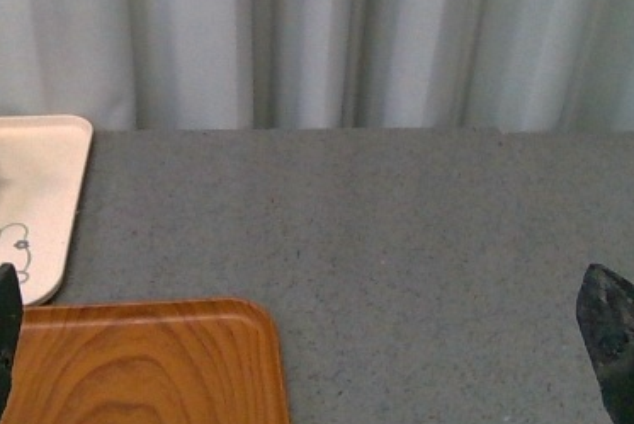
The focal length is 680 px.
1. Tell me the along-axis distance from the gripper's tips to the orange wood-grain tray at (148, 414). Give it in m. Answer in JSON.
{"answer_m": 0.189}
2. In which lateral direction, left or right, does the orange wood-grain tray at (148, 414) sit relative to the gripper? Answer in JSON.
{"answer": "left"}
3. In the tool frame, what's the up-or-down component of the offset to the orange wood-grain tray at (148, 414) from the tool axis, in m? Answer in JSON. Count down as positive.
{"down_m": 0.281}
